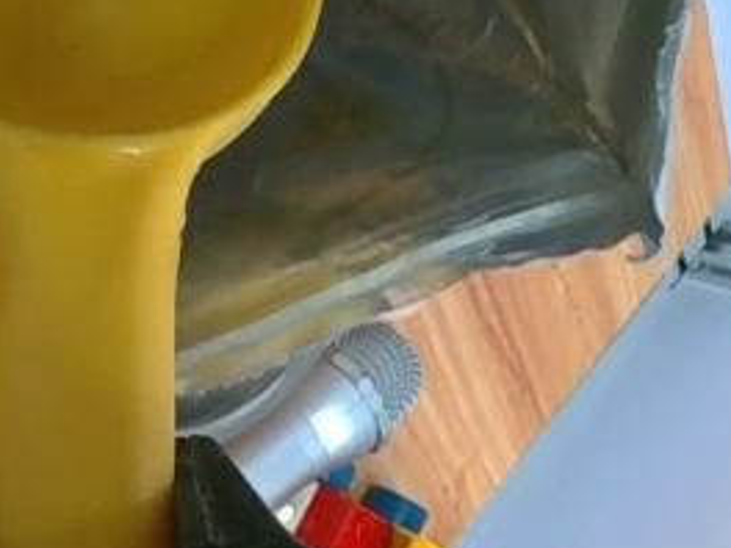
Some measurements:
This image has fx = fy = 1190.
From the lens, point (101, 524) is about 11.3cm away.
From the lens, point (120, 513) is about 11.4cm away.
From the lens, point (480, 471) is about 60.5cm away.
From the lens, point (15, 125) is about 12.2cm away.
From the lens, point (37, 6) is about 13.6cm away.
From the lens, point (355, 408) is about 44.4cm away.
